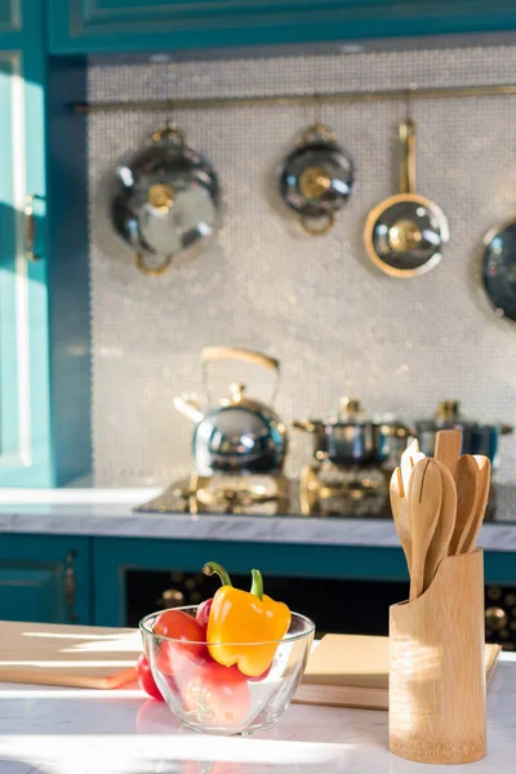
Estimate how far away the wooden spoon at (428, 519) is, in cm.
101.7
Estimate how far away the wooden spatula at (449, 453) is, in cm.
105.1
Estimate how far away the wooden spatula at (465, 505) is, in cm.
104.7
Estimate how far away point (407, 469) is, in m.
1.045
